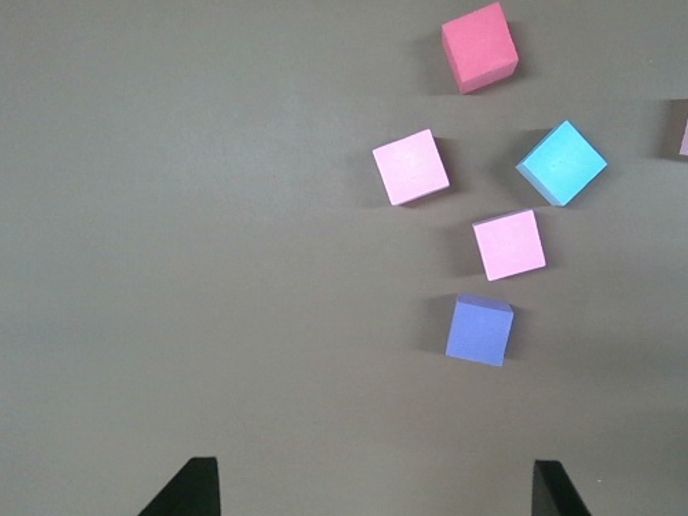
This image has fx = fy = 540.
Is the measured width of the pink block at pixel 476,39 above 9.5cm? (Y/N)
N.

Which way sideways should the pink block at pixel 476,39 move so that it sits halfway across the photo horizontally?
Left.

